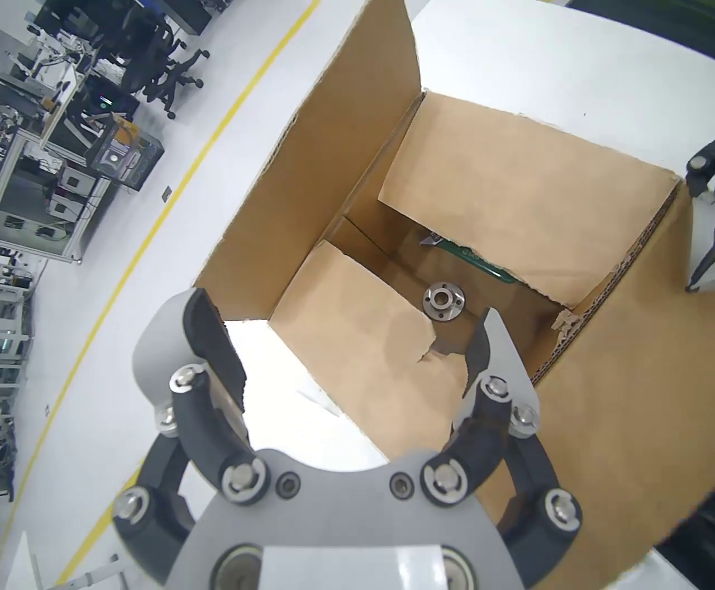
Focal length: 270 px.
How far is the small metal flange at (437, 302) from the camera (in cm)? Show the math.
Physical size ~ 5.7 cm
Endpoints: (422, 302), (465, 302)
Apparent size = 465 - 422 = 43 px
Distance = focal length * physical size / apparent size = 270 * 5.7 / 43 = 35.8 cm
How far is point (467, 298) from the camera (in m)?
0.366
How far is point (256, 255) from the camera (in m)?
0.241
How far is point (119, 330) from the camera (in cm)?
206.4
